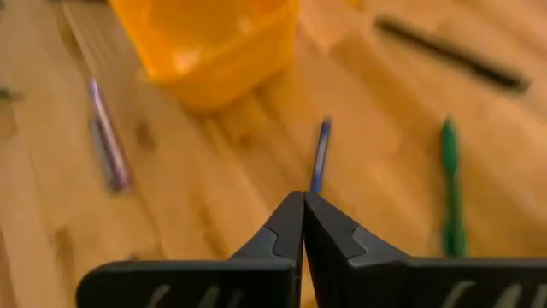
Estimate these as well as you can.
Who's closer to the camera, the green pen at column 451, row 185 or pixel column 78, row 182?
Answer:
The green pen at column 451, row 185, by the look of it.
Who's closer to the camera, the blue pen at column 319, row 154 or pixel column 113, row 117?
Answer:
The blue pen at column 319, row 154, by the look of it.
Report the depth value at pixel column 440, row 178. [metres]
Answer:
0.216 metres from the camera.
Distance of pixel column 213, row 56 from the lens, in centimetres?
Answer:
Close to 19.5 centimetres.
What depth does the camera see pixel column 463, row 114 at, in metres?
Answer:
Its depth is about 0.231 metres.
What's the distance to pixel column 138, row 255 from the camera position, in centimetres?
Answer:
The camera is 23.0 centimetres from pixel column 138, row 255.
